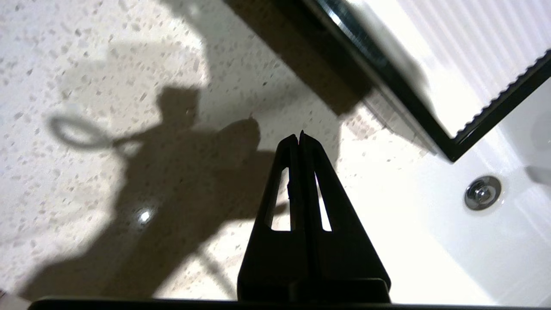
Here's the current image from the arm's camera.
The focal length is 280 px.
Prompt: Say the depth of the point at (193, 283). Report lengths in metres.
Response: Roughly 0.227 metres from the viewpoint.

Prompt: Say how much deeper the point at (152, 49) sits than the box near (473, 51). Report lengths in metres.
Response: Estimated 0.042 metres.

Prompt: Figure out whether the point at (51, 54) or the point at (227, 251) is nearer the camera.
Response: It looks like the point at (51, 54) is nearer.

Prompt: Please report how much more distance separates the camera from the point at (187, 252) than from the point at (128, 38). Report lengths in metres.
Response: Roughly 0.054 metres.

